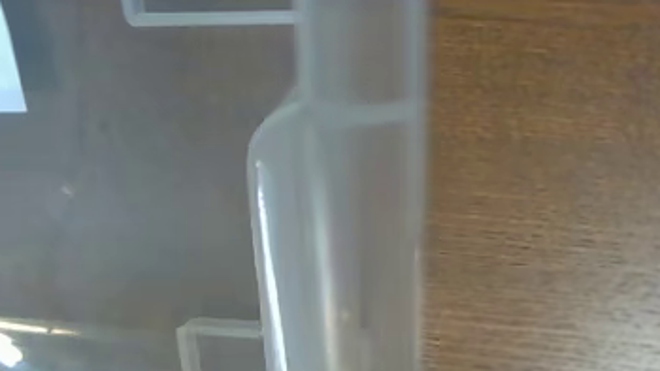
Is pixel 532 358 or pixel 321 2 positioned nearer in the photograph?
pixel 321 2

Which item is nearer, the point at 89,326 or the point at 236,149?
the point at 236,149

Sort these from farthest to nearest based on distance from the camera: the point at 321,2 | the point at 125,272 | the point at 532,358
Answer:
the point at 125,272 > the point at 532,358 > the point at 321,2

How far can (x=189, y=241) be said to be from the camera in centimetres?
21.7

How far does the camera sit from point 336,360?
0.708ft

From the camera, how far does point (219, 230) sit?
21.3 centimetres

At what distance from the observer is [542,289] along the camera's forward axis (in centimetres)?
19.6

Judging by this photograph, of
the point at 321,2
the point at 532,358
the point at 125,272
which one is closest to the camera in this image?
the point at 321,2

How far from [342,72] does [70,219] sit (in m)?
0.112

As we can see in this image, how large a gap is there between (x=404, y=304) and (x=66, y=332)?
0.133 m

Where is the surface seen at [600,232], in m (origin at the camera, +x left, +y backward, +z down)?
(-0.086, -0.187, 0.015)

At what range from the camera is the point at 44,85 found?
0.687 feet

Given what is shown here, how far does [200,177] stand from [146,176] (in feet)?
0.064

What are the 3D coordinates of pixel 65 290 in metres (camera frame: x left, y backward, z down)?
(0.099, -0.234, 0.040)

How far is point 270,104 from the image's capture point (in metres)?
0.196

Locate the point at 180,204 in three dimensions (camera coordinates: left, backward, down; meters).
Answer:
(0.050, -0.213, 0.007)

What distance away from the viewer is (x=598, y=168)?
0.181 meters

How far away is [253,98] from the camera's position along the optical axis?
0.644 feet

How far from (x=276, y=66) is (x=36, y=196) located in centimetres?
10.1

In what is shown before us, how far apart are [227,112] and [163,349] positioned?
0.097 m

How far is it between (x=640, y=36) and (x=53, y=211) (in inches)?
7.83

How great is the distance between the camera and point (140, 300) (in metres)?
0.229
